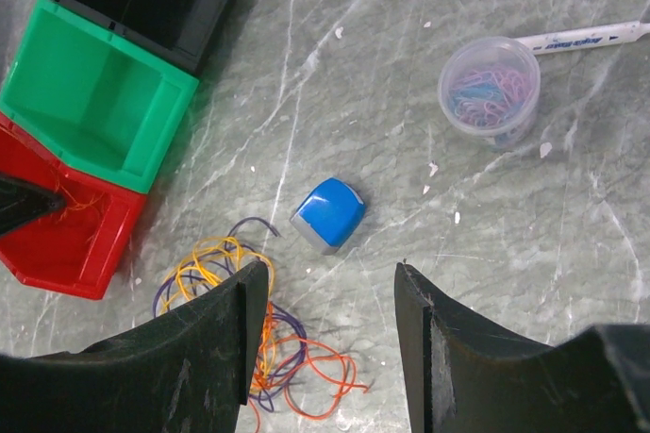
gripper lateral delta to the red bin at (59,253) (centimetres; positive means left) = 30.6
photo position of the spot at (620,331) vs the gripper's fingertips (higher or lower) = lower
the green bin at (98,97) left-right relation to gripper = left
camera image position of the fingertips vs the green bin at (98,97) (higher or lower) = lower
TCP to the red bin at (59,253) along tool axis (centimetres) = 17.4
